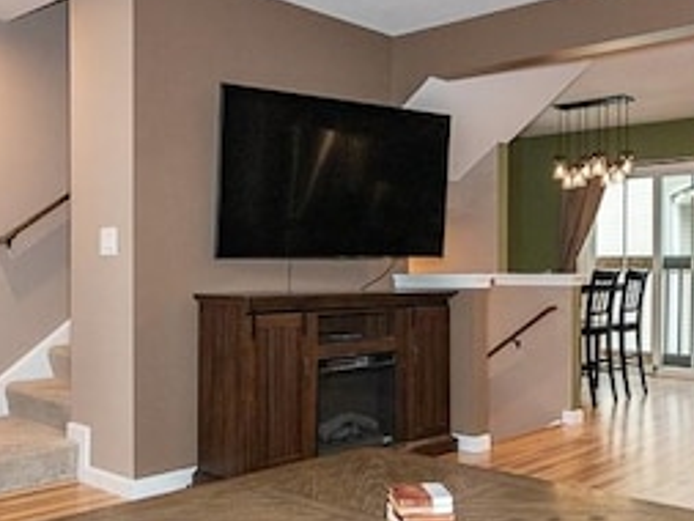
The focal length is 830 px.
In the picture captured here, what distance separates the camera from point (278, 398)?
3843 mm

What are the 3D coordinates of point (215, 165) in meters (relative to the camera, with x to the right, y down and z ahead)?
(-0.66, -0.47, 4.24)

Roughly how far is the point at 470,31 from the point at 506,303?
183 cm

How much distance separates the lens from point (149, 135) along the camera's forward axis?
397 centimetres

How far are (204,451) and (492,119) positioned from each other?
2959mm

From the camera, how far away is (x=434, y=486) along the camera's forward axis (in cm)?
182

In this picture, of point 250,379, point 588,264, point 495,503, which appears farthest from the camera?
point 588,264

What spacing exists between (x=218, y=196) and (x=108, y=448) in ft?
4.40

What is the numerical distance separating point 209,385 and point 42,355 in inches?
68.0

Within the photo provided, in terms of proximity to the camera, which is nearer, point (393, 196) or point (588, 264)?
point (393, 196)

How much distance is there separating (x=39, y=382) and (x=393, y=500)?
12.8 ft

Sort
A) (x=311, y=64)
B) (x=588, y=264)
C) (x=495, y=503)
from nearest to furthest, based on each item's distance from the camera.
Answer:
1. (x=495, y=503)
2. (x=311, y=64)
3. (x=588, y=264)

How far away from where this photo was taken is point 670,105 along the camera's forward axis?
289 inches

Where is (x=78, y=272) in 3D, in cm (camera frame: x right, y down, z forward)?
(-136, 7, 428)

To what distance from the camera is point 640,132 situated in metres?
8.26

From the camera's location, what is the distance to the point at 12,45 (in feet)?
16.9

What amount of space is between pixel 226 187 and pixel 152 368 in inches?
38.1

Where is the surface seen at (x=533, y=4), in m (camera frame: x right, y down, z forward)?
(1.02, -1.39, 4.51)

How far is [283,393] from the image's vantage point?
386 cm

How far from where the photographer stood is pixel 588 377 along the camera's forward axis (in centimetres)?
713

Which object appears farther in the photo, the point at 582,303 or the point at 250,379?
the point at 582,303

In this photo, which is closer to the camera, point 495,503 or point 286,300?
point 495,503

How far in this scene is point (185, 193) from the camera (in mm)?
4114
